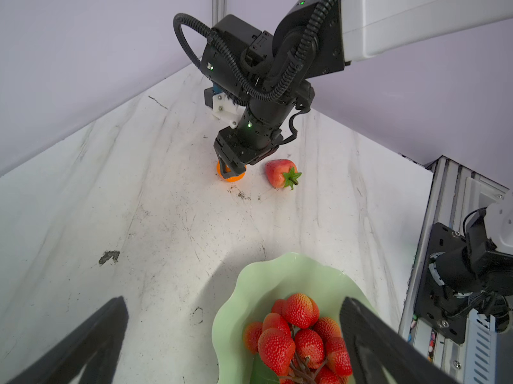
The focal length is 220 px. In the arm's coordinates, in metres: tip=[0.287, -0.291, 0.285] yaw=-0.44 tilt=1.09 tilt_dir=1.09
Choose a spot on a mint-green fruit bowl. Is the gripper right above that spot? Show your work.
Mint-green fruit bowl: pixel (269, 280)
Spot straight below the gripper: (220, 340)
Gap right in the image ≈ 0.071 m
Gap up in the image ≈ 0.069 m
Image right, in the arm's axes = (cos(yaw), sin(yaw)) = (cos(-0.44), sin(-0.44)) = (0.905, -0.426)
Image up, in the arm's axes = (-sin(yaw), cos(yaw)) = (0.426, 0.905)
Move = gap right × image right + gap up × image up = 0.071 × (0.905, -0.426) + 0.069 × (0.426, 0.905) = (0.094, 0.032) m
New position = tip + move = (0.287, -0.291) + (0.094, 0.032) = (0.381, -0.259) m
Distance to move = √(0.094² + 0.032²) = 0.099 m
Lined up (within 0.02 m)? 0.099 ≥ 0.02, so no
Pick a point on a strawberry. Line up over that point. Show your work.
Strawberry: pixel (276, 343)
Spot straight below the gripper: (220, 340)
Gap right in the image ≈ 0.059 m
Gap up in the image ≈ -0.004 m
Image right, in the arm's axes = (cos(yaw), sin(yaw)) = (cos(-0.44), sin(-0.44)) = (0.905, -0.426)
Image up, in the arm's axes = (-sin(yaw), cos(yaw)) = (0.426, 0.905)
Move = gap right × image right + gap up × image up = 0.059 × (0.905, -0.426) + (-0.004) × (0.426, 0.905) = (0.052, -0.029) m
New position = tip + move = (0.287, -0.291) + (0.052, -0.029) = (0.339, -0.320) m
Distance to move = √(0.052² + (-0.029)²) = 0.060 m
Lined up to begin with (within 0.02 m)? 0.060 ≥ 0.02, so no
